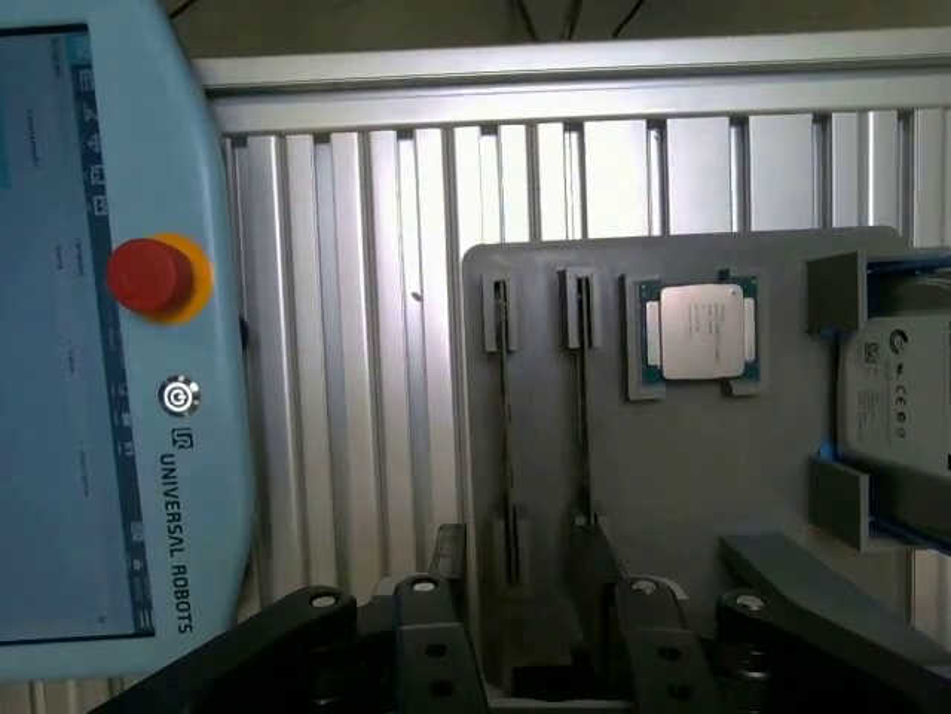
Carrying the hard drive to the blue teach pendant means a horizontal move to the left in the frame.
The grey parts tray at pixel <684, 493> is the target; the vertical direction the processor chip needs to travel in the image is down.
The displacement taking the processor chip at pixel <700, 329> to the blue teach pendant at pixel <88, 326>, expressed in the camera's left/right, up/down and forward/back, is 0.267 m left, 0.001 m up and 0.013 m back.
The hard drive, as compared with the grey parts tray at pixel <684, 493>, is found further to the right in the image.
